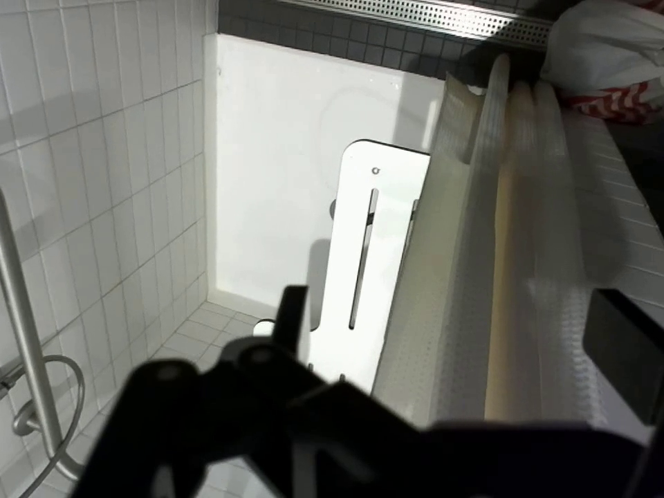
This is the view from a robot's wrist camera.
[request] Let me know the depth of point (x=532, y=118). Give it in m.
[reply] Roughly 0.999 metres.
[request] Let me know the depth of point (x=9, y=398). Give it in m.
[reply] Roughly 1.101 metres.
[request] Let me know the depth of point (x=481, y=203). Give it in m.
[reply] Roughly 0.605 metres.
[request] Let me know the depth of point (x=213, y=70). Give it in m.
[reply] Roughly 1.551 metres.
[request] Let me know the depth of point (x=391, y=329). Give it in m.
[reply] Roughly 0.445 metres.
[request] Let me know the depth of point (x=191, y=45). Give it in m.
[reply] Roughly 1.410 metres.
